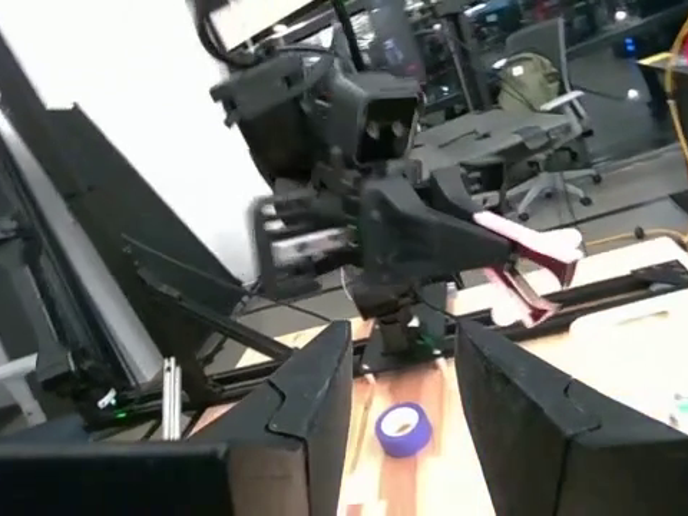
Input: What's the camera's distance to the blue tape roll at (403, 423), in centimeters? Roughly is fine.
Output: 54
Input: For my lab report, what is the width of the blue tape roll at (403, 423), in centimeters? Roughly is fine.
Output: 6
